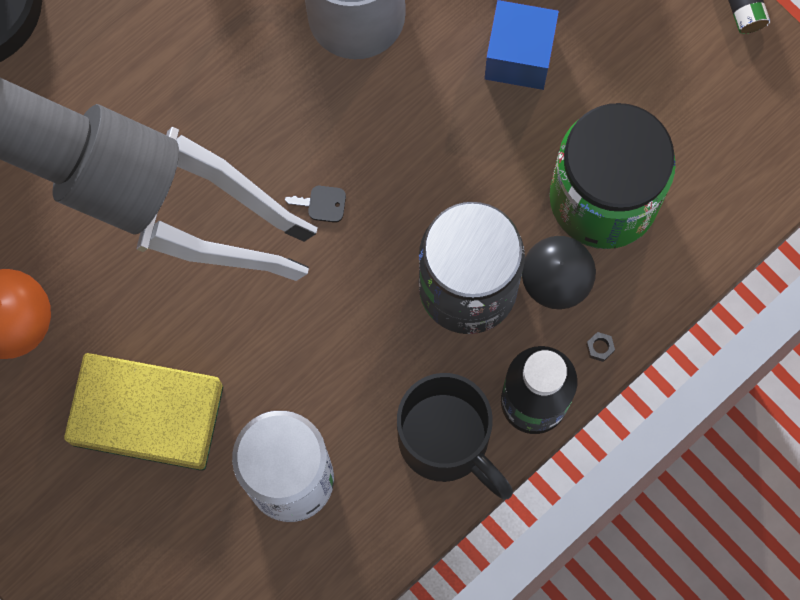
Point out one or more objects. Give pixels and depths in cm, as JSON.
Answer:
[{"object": "mug", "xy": [448, 431], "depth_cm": 133.5}, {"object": "block", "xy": [520, 44], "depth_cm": 136.0}]

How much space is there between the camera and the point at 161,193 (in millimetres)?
1184

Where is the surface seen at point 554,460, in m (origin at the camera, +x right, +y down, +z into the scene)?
(0.201, 0.209, 2.264)

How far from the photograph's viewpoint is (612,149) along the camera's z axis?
127.3 centimetres

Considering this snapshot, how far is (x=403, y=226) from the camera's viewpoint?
1.38 metres

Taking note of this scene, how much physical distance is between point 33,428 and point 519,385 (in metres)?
0.38

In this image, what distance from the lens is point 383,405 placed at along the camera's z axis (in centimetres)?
134.4

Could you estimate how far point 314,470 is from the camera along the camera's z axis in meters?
1.21

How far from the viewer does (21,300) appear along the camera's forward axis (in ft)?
4.28

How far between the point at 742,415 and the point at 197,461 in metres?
1.14

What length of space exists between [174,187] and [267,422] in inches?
10.15

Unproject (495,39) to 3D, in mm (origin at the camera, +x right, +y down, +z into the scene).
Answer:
(75, -204, 1361)

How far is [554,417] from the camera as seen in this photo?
127.4 centimetres

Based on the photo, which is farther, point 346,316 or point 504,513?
point 504,513

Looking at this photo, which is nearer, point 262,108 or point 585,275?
point 585,275

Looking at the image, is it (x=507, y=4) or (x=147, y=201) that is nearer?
(x=147, y=201)

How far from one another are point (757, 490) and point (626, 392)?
0.688 ft

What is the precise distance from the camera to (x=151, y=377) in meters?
1.32
